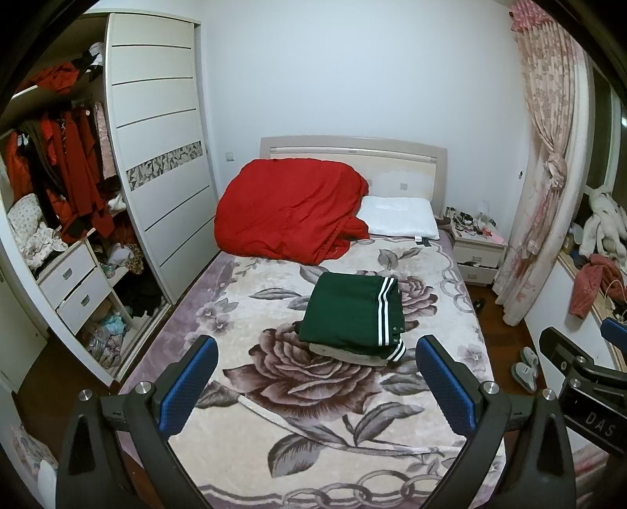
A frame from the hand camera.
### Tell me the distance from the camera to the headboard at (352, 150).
1384mm.

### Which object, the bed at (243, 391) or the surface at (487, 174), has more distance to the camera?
The surface at (487, 174).

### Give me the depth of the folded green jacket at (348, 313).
715mm.

